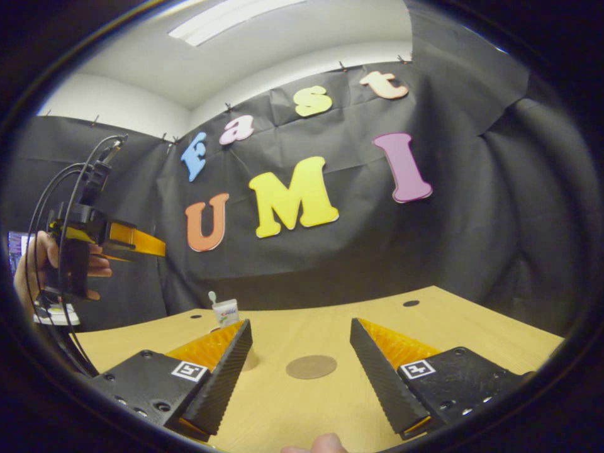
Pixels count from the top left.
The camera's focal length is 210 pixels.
Query: What's the z-distance of pixel x=307, y=217 from the camera in cm? A rough figure will do. Say it as you would aloud.
Result: Seventy-seven centimetres.
Query: Give the pixel coordinates of a round brown coaster.
Result: x=311, y=367
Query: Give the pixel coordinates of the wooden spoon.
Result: Wooden spoon not visible.
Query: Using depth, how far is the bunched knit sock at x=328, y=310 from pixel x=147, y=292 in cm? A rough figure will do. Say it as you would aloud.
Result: No bunched knit sock in view.
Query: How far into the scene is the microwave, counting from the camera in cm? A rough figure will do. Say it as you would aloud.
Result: No microwave visible.
Query: How far into the scene is pixel x=224, y=223, counting from the camera in cm? A rough figure will do. Say it as you would aloud.
Result: Ninety-four centimetres.
